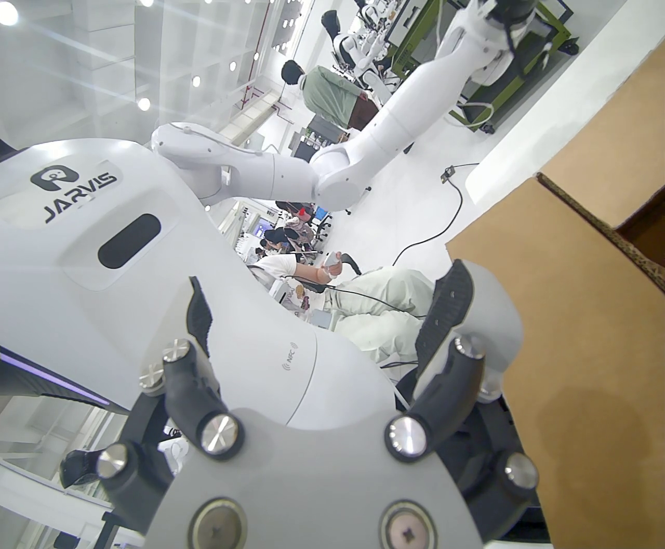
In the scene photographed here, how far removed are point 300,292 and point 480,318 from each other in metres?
1.133

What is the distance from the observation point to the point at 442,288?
3.76 inches

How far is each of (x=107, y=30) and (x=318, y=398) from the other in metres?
3.895

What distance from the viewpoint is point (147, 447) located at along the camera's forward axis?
0.208 ft

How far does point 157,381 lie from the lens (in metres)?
0.075

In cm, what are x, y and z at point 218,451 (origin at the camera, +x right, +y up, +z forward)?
(-2.3, -4.0, 5.2)

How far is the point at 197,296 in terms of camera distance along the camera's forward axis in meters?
0.103

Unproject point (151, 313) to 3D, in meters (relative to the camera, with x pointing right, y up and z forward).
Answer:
(-0.164, -0.045, 0.233)

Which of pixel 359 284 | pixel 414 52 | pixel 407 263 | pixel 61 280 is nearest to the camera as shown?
pixel 61 280

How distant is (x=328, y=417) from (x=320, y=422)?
0.52 inches

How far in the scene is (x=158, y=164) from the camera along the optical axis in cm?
27.4

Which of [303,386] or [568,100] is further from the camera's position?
[568,100]

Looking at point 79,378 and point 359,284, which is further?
point 359,284

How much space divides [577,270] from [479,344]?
7.31 inches

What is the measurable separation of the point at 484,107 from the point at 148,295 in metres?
1.942

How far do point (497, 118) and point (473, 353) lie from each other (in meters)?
2.120

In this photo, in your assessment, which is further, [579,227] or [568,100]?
[568,100]

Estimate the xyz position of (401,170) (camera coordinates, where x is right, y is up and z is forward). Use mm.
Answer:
(922, 1117, 2811)

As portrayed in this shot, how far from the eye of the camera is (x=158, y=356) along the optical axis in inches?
3.26

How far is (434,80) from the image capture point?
35.0cm

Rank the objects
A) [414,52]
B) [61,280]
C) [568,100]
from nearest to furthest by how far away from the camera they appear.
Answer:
[61,280], [568,100], [414,52]

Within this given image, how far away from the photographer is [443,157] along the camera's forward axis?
2107 millimetres

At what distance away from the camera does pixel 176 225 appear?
268 millimetres
